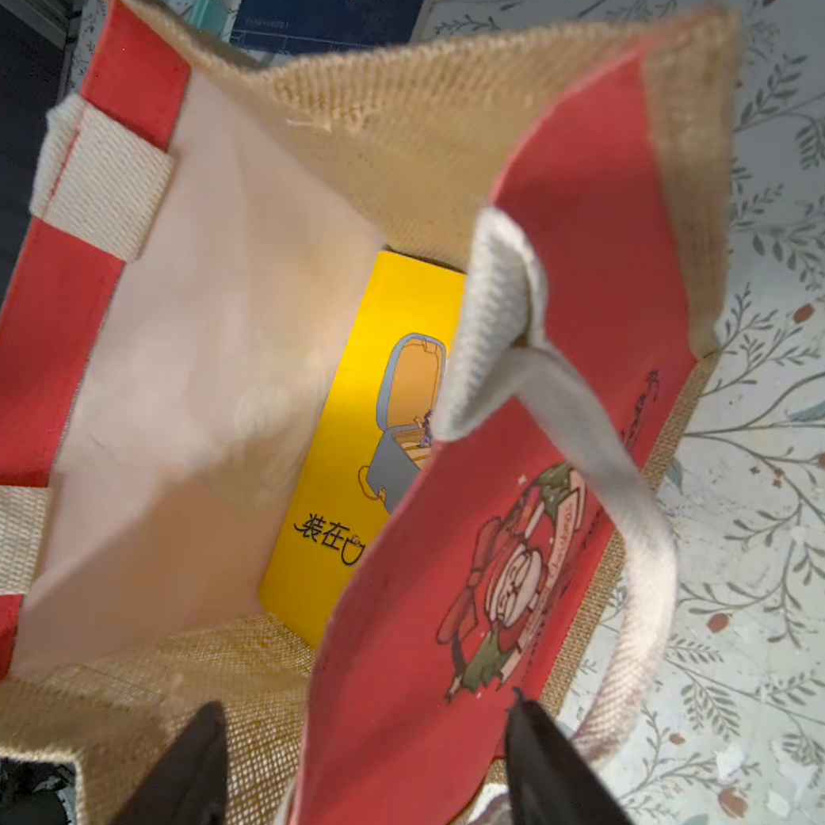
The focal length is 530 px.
Along the gripper's pointing direction, would the bright yellow book located at [372, 427] lie beyond a 10 centimetres advance? (Y/N) Answer: Y
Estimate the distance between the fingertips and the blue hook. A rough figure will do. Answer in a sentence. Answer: I'd need a view that shows the blue hook, and this one doesn't.
